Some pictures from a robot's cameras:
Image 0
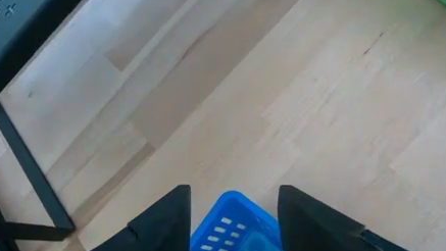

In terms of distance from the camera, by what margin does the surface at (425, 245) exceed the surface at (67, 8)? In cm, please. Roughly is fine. 5 cm.
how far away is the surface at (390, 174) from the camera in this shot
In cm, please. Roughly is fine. The camera is 22 cm from the surface at (390, 174).
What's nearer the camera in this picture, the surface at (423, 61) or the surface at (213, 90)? The surface at (423, 61), by the look of it.
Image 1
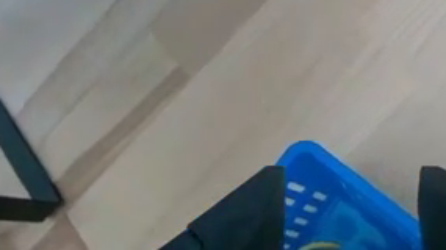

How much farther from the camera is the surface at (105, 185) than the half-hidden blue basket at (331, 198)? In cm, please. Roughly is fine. Around 7 cm, I think.
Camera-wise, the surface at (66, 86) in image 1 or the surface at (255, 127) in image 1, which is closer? It's the surface at (255, 127) in image 1.
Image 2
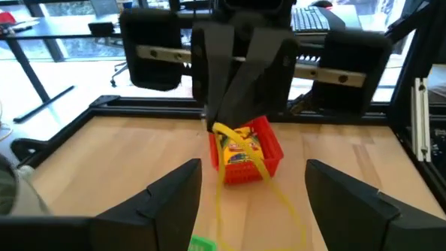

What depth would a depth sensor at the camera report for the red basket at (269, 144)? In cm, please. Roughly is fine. Maybe 42 cm.
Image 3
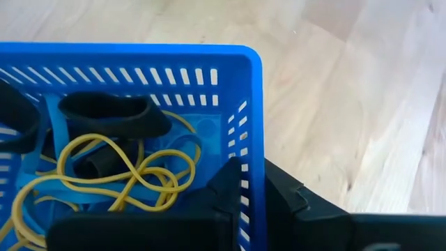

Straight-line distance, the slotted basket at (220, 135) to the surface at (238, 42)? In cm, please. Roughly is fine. Just about 8 cm.
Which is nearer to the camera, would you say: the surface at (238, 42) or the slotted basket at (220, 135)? The slotted basket at (220, 135), by the look of it.
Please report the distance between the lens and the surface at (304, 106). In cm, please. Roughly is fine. Close to 18 cm.
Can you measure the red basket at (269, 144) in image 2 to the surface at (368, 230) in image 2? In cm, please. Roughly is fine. Roughly 36 cm in a straight line.
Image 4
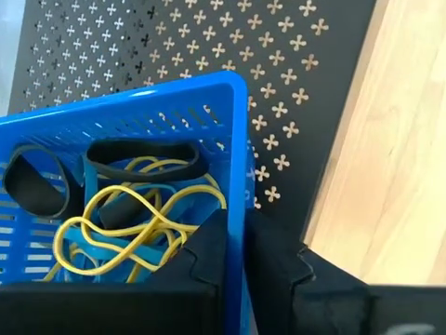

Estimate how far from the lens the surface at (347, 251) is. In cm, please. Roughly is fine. The depth is 28 cm.
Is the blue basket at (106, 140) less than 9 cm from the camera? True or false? False
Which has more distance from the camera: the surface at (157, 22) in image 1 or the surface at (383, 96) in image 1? The surface at (157, 22) in image 1 is further away.
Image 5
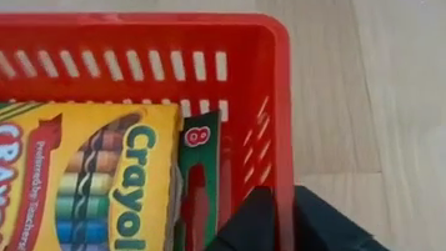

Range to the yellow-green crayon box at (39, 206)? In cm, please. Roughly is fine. Its depth is about 13 cm.
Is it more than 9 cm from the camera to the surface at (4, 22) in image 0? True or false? True
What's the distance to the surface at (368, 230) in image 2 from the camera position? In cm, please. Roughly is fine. Depth: 6 cm.
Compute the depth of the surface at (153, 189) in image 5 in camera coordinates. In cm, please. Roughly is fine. That's 13 cm.
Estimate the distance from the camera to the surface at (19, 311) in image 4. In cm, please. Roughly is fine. The depth is 3 cm.
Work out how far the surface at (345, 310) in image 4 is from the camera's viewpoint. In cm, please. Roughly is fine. Approximately 4 cm.
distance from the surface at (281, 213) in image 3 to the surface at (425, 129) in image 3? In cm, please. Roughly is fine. Around 20 cm.
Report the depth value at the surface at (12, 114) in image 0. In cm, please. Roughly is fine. I'd say 36 cm.
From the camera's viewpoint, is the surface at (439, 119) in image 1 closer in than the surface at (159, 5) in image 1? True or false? True
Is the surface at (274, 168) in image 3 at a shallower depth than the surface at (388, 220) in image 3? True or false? False
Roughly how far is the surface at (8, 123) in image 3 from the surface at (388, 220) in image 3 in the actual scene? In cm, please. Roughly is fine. It comes to 16 cm.
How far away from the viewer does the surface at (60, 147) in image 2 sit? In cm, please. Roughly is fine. Estimated at 55 cm.
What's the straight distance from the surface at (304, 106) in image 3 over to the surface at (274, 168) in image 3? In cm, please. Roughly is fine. Straight line: 10 cm.
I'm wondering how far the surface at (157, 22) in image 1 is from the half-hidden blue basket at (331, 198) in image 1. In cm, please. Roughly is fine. approx 15 cm
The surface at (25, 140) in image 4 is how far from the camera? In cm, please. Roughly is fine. Around 16 cm.
